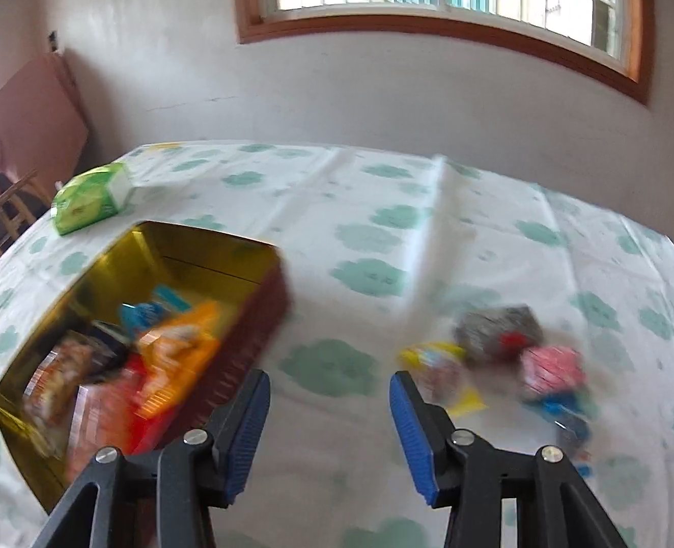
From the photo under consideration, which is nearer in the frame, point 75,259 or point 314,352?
point 314,352

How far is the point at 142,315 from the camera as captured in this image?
0.669ft

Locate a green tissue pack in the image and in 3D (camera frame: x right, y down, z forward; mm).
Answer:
(89, 199), at (-367, -119, 352)

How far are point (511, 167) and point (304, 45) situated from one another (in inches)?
34.04

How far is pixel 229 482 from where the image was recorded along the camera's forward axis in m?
0.06

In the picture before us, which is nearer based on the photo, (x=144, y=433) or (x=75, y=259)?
(x=144, y=433)

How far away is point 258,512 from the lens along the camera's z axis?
13.2cm

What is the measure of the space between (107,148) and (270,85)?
1.43 meters

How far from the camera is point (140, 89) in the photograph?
1.25 metres

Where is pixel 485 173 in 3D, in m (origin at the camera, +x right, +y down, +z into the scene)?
(0.225, -0.155, 0.421)

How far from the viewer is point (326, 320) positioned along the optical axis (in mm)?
232

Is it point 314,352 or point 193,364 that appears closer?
point 193,364

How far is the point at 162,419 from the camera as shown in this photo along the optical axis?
12.3 cm

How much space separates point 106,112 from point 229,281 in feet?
6.89

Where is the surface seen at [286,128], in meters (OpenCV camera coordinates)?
(-0.200, -0.600, 1.176)

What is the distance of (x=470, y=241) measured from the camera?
29.7 centimetres

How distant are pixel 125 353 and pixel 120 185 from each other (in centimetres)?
33.3

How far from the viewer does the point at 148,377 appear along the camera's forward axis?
0.17 m
